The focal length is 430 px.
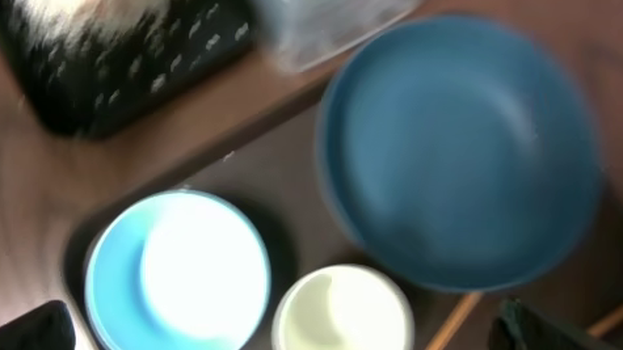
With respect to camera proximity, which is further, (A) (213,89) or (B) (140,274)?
(A) (213,89)

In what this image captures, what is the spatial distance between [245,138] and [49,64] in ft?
0.58

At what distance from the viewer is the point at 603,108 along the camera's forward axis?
15.28 inches

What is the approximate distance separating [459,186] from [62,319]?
32.1 cm

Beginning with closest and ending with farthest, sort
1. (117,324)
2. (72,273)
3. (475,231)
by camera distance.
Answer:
(117,324)
(72,273)
(475,231)

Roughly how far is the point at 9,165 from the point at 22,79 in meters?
0.07

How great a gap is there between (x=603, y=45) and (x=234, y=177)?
1.140 feet

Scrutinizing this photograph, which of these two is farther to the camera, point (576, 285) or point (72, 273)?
point (576, 285)

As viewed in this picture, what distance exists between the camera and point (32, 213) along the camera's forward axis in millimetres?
320

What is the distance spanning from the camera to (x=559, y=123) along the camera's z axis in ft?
1.10

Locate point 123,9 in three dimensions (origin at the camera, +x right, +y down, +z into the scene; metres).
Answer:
(-0.162, -0.143, 0.355)

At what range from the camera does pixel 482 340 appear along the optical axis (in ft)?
1.11

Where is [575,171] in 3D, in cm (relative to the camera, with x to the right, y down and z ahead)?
(19.3, -0.3, 32.9)

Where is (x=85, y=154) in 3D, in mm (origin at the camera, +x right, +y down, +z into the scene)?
(-184, -17, 332)

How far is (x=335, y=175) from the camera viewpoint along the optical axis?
1.083 ft

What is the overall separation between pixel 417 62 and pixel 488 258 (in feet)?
0.54

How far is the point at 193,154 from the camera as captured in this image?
0.34 m

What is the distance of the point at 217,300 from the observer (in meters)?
0.32

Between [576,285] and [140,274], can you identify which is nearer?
[140,274]

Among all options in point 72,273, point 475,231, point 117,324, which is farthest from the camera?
point 475,231

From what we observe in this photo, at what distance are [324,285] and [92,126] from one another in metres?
0.23

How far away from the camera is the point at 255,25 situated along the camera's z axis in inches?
14.21

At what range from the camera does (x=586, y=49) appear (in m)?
0.40
